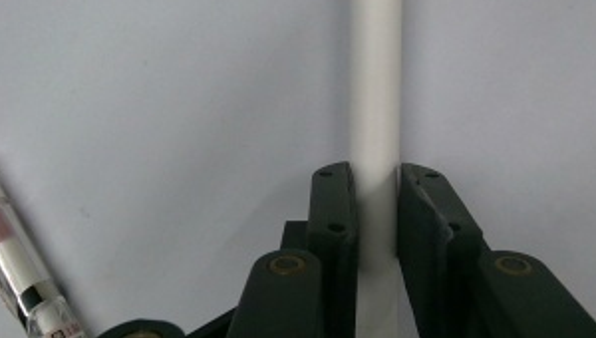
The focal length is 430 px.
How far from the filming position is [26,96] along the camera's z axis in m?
0.138

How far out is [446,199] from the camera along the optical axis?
0.082m

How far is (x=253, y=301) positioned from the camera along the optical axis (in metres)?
0.064

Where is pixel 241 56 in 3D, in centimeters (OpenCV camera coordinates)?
(-1.5, -3.1, 12.6)

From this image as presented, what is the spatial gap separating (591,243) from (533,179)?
0.075 ft

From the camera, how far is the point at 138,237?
0.130m

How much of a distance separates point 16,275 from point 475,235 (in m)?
0.123

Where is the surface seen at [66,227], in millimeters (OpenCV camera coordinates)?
(-68, 18, 134)

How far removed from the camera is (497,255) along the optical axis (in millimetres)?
72

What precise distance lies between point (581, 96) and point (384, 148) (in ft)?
0.196

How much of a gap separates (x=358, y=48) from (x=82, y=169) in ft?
0.295

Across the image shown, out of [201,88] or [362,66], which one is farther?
[201,88]

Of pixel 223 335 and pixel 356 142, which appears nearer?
pixel 223 335

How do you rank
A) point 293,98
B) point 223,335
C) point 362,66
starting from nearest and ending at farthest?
point 223,335
point 362,66
point 293,98

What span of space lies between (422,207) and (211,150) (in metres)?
0.067

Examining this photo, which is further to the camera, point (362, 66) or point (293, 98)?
point (293, 98)

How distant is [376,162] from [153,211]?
7.0cm

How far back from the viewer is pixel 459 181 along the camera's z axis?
112 mm

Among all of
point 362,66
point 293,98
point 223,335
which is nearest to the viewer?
point 223,335

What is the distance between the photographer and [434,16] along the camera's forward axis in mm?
116

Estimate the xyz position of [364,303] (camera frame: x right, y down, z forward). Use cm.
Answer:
(1.5, 3.0, 9.4)

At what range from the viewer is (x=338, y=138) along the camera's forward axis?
0.392ft

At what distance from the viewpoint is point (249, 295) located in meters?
0.065
